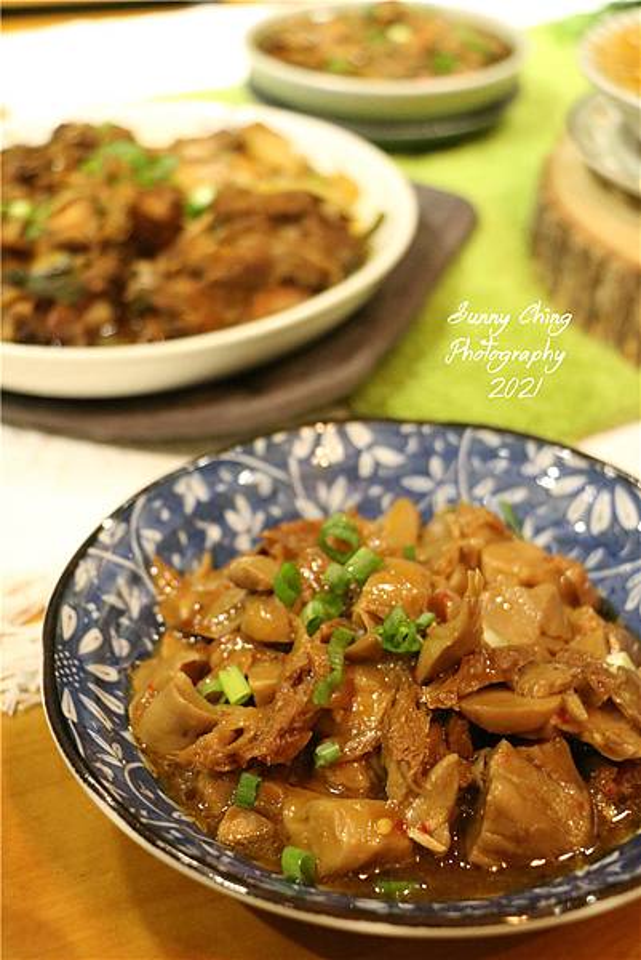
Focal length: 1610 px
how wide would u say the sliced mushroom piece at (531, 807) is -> 3.4 centimetres
